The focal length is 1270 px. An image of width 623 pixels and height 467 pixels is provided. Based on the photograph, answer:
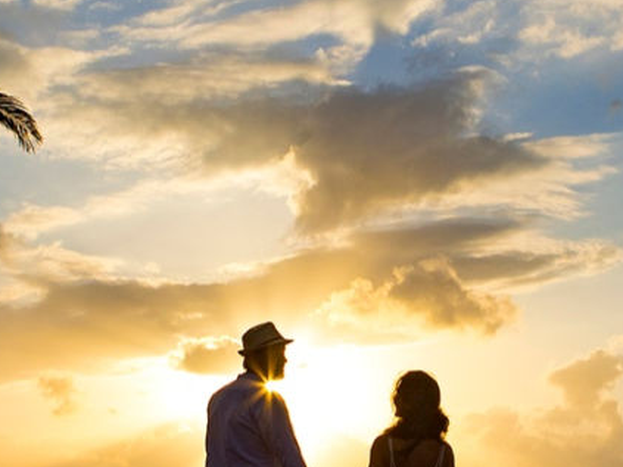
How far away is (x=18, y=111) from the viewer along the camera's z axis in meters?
15.1

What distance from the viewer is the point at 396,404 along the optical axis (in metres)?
8.00

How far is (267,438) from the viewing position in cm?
771

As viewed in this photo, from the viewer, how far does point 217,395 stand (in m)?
7.87

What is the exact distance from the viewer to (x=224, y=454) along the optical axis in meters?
7.74

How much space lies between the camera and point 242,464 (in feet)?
25.2
